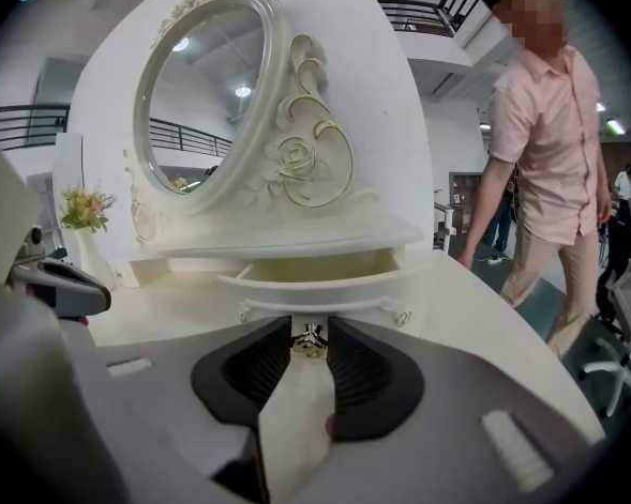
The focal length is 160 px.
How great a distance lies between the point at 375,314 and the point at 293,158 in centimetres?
23.1

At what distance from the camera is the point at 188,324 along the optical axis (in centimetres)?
18.1

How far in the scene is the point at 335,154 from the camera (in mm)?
217

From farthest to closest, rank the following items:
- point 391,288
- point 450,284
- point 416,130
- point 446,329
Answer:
point 416,130, point 450,284, point 446,329, point 391,288

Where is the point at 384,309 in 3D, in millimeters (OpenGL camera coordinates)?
(50, -43, -112)

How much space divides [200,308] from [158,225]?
33.2 cm

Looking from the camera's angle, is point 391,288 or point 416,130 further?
point 416,130

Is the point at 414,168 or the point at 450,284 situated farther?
the point at 414,168

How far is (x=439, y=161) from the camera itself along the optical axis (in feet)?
7.414

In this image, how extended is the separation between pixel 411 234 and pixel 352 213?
0.439 feet

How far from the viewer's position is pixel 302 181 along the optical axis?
0.238 m

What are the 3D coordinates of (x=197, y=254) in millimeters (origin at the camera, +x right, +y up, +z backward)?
(-150, -5, -179)

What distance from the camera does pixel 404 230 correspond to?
0.132 m

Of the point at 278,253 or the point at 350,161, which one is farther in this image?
the point at 350,161

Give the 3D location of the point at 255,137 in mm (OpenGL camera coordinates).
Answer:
(-97, 185, -216)

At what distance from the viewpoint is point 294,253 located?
137mm

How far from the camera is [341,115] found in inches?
8.71

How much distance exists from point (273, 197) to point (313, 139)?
0.114m

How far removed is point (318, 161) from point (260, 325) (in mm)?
227

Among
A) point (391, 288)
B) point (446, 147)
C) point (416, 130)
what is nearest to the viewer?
point (391, 288)

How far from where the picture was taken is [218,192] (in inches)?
10.31

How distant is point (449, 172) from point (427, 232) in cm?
332.8

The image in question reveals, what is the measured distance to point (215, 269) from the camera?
35.1cm
